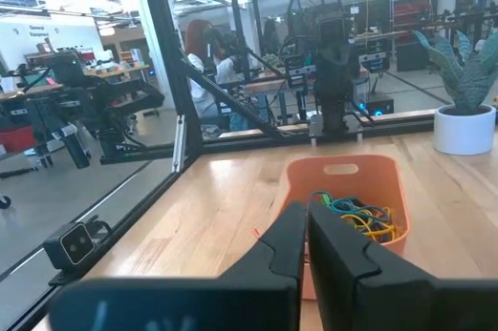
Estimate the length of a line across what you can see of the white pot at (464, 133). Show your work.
Real span ~ 7.3 cm
Edges: (465, 115), (465, 155)
Span in the image = 155 - 115 = 40 px
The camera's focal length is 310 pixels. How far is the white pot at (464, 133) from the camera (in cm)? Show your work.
Distance = focal length * real span / span in the image = 310 * 7.3 / 40 = 56.6 cm
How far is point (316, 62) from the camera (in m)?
0.568
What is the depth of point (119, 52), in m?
4.293
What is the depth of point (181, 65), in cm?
70.6
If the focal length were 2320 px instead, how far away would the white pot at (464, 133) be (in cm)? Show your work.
Distance = focal length * real span / span in the image = 2320 * 7.3 / 40 = 423.4 cm
